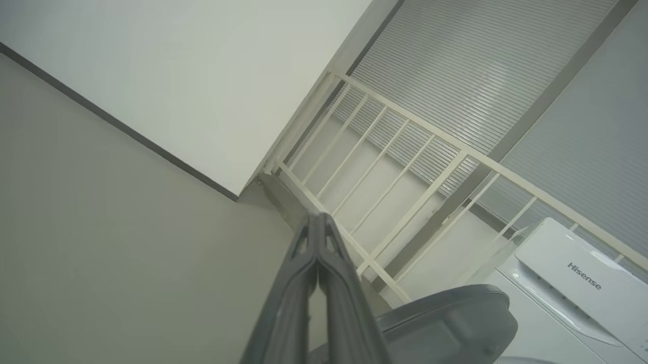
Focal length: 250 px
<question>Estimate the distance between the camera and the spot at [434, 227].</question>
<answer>1098mm</answer>
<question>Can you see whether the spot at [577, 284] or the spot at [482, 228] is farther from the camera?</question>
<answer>the spot at [482, 228]</answer>
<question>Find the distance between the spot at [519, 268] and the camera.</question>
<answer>393mm</answer>
